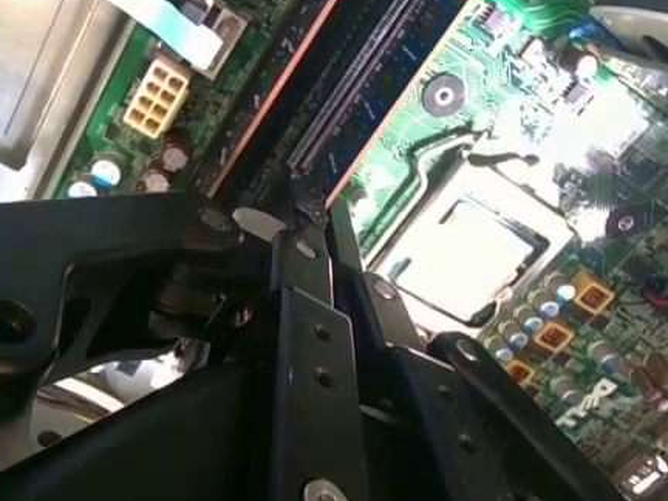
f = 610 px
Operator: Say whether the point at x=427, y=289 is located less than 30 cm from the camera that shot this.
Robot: yes
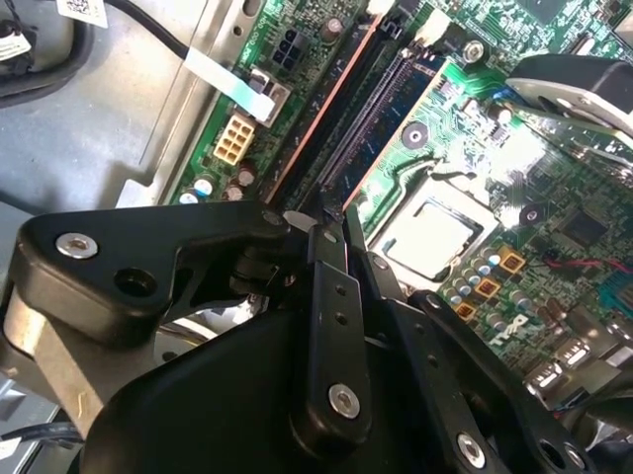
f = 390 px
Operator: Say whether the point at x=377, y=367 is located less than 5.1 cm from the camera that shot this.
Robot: no
